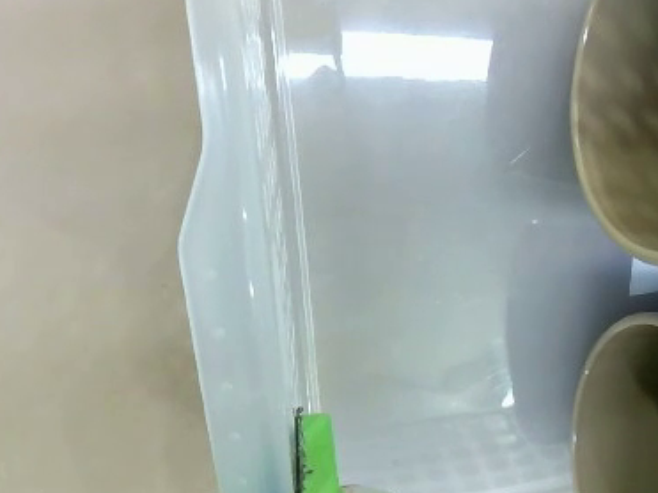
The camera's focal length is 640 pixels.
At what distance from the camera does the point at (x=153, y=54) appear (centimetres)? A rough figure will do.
17 cm
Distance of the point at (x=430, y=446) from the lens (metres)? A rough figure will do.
0.21 m
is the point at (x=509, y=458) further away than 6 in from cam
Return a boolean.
true
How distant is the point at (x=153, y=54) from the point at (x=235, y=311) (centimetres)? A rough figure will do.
10 cm
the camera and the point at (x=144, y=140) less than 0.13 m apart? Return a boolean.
false
